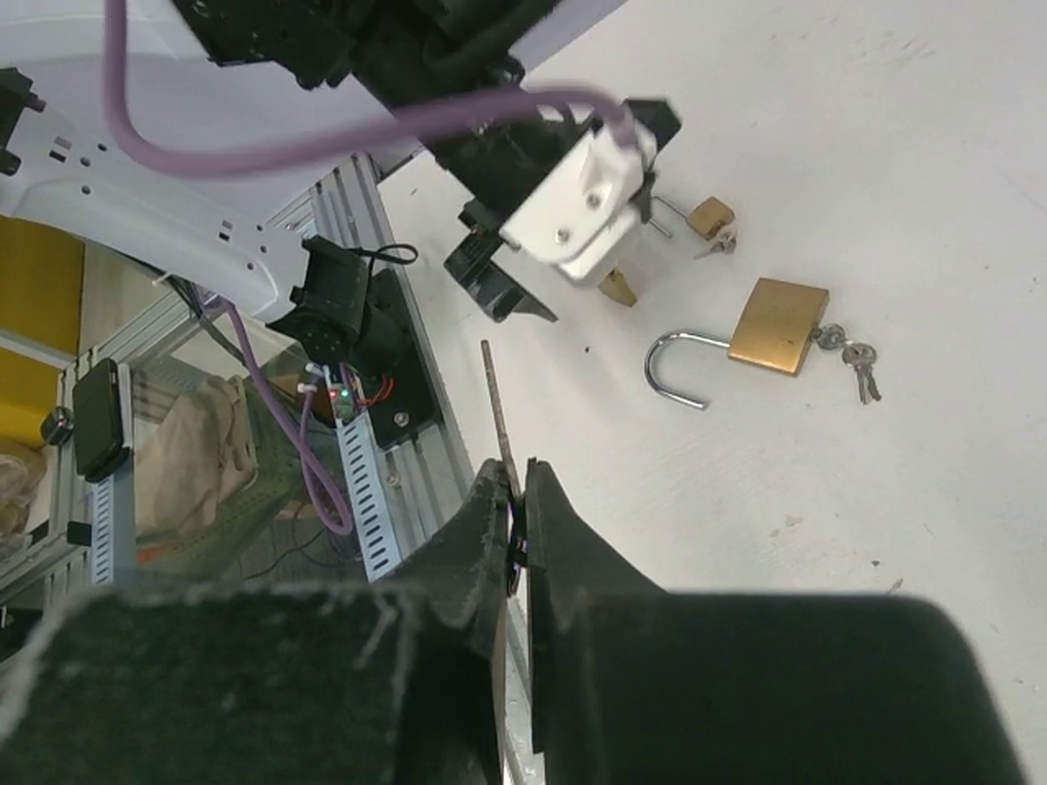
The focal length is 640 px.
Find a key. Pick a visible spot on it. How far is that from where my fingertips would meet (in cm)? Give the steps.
Where the fingertips would meet: pixel (519, 472), depth ≈ 14.9 cm
Key: pixel (859, 355), depth ≈ 43.2 cm
Forward = object depth - fingertip depth = 43.2 - 14.9 = 28.3 cm
Right of the fingertips ≈ 22.9 cm
Down from the fingertips ≈ -4.6 cm
Straight-line distance = √(forward² + right² + down²) = √(28.3² + 22.9² + (-4.6)²) = 36.7 cm
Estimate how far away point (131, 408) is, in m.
0.818
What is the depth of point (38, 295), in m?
2.450
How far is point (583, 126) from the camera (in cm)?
32.0
